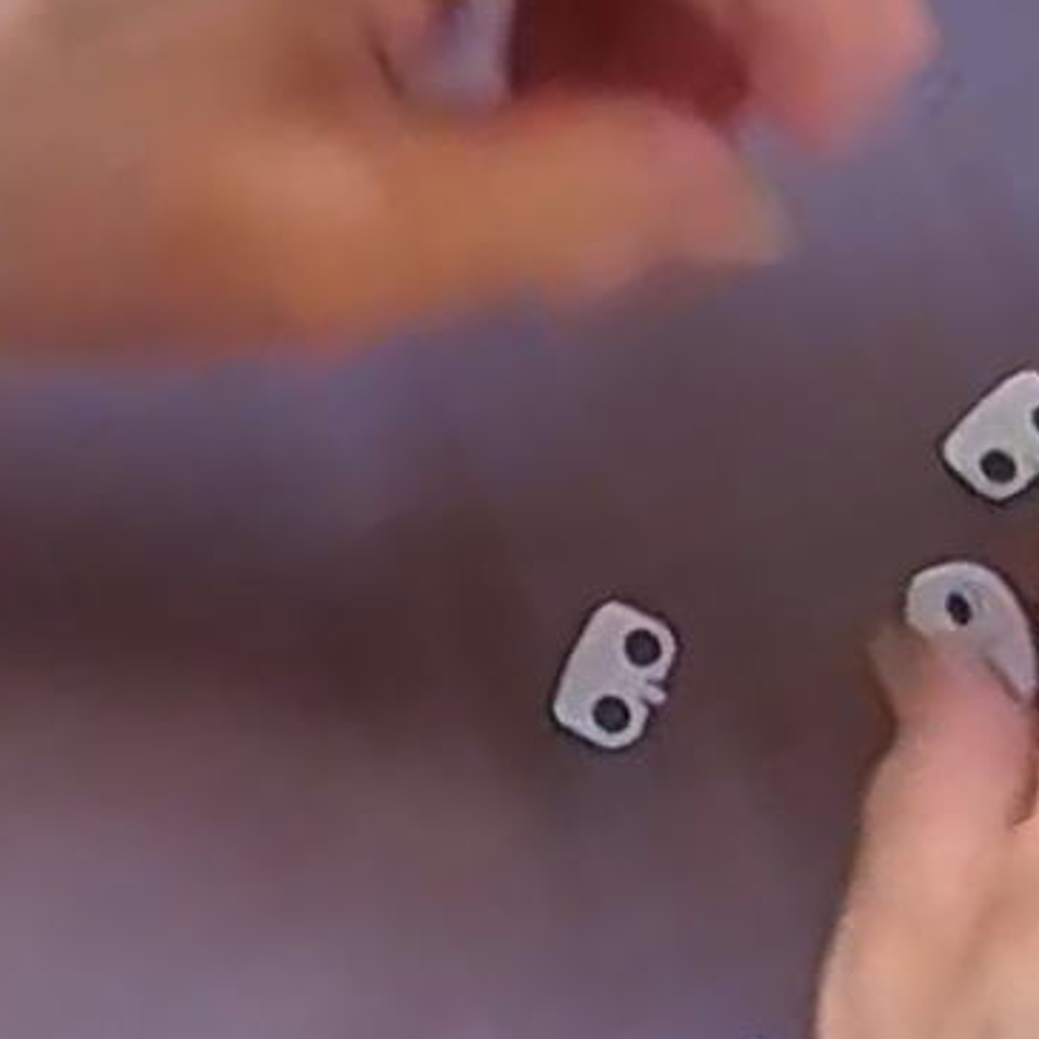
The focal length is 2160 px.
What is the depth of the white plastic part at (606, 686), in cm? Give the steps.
Opposite edges: (649, 612), (583, 744)
Real span ~ 2.0 cm
Span in pixels = sqrt((649 - 583)**2 + (744 - 612)**2) = 148 px
Distance = focal length * real span / span in pixels = 2160 * 2.0 / 148 = 29.2 cm
